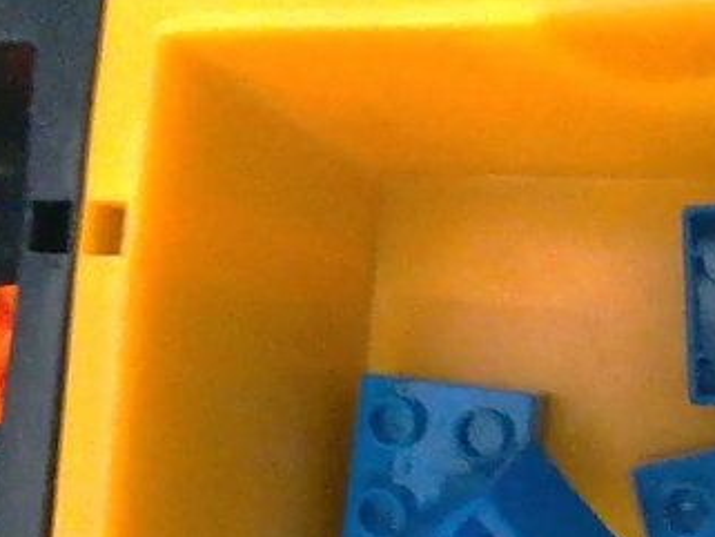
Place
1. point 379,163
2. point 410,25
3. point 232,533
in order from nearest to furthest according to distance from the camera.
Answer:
1. point 410,25
2. point 232,533
3. point 379,163

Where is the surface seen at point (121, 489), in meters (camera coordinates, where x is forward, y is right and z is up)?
(0.113, -0.030, -0.029)

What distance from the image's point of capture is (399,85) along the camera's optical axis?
0.412 feet

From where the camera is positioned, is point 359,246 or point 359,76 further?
point 359,246

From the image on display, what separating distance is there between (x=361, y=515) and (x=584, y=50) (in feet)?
0.294

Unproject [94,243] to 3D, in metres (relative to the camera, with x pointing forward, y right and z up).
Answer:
(0.115, -0.034, 0.003)

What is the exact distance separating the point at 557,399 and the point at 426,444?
0.029 meters

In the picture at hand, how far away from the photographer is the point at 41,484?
11.4 centimetres

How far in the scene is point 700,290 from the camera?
13.6 cm

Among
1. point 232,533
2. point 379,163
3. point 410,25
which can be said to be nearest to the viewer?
point 410,25

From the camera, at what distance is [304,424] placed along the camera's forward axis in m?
0.156

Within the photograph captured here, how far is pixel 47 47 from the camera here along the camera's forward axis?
0.122m

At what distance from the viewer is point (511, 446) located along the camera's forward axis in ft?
0.478

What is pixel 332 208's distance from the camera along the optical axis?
0.163 metres

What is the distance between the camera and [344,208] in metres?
0.166

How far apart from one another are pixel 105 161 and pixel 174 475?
0.044 m

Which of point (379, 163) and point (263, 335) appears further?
point (379, 163)

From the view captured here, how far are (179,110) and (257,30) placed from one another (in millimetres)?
17

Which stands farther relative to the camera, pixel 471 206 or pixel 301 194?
pixel 471 206

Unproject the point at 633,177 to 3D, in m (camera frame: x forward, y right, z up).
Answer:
(0.159, 0.051, 0.017)

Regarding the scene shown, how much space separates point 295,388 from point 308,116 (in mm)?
46

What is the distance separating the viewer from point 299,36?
11.2 cm

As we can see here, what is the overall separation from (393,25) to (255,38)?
2.0cm
